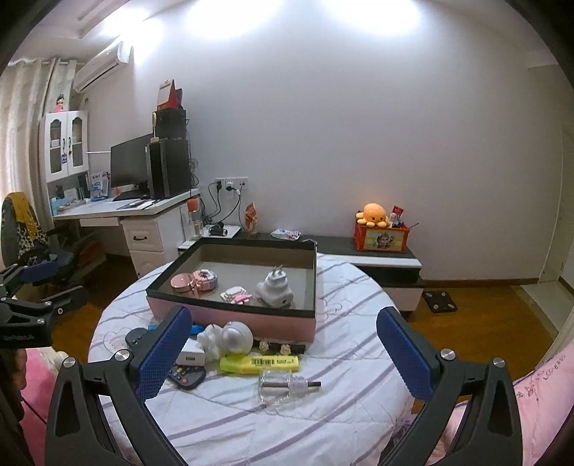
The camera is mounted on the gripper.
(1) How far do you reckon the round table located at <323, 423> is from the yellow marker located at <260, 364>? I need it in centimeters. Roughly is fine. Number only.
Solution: 11
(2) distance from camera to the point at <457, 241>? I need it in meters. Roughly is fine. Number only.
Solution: 1.33
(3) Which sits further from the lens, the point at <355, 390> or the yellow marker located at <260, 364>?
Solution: yellow marker located at <260, 364>
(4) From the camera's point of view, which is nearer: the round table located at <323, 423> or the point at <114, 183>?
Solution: round table located at <323, 423>
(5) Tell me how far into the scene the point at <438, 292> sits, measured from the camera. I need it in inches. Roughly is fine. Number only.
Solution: 56
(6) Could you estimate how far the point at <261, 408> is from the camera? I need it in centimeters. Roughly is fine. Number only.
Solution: 20
